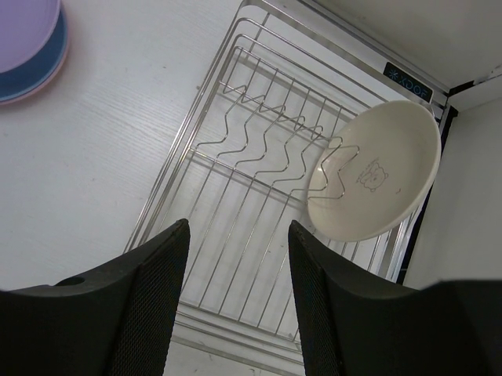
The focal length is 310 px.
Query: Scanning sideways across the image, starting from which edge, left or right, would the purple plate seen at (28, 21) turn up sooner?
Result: left
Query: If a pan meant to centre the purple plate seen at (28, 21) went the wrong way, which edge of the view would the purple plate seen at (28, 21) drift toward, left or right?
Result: left
